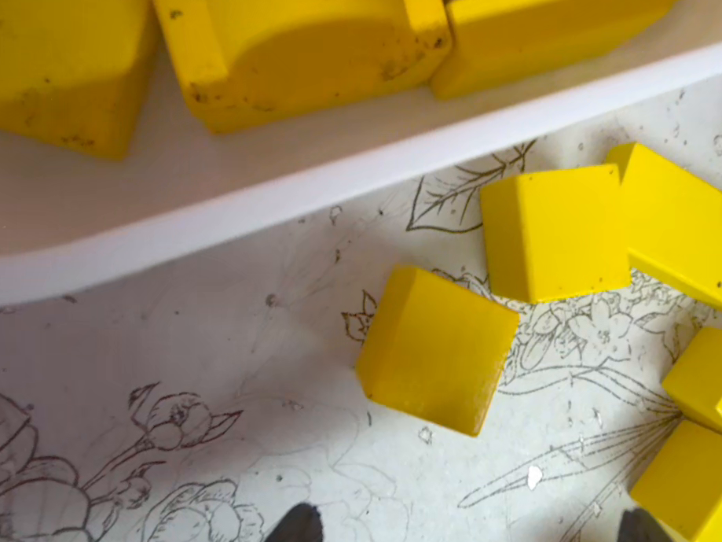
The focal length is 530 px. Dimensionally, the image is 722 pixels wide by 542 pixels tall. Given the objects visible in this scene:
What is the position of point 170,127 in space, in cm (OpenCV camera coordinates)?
(-4.4, -3.3, 13.9)

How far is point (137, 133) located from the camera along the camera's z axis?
5.45 inches

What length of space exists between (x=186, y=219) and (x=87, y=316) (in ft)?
0.256

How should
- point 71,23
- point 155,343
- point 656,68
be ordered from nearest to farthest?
point 656,68 < point 71,23 < point 155,343

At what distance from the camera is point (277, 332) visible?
5.82 inches

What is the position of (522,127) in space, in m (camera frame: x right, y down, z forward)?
(0.026, -0.022, 0.082)

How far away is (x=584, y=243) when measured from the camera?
0.412ft

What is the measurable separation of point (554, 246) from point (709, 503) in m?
0.083

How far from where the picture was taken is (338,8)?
4.99 inches

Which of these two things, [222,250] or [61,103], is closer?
[61,103]

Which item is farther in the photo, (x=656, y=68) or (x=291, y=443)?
(x=291, y=443)

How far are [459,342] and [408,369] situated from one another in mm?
13

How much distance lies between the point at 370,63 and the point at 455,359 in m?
0.070

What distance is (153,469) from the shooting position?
146 millimetres

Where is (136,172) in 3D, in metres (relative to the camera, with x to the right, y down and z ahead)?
(-0.051, -0.022, 0.138)

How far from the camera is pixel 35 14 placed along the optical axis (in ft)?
0.397

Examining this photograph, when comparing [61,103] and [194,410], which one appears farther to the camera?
[194,410]

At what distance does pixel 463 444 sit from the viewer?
0.154 meters

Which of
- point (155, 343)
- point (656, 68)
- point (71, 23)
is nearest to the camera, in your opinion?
point (656, 68)

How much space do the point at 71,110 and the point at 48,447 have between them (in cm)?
7.4

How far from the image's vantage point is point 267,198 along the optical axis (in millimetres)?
79

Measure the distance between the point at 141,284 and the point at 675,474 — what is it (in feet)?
0.513

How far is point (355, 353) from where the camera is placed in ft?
0.492
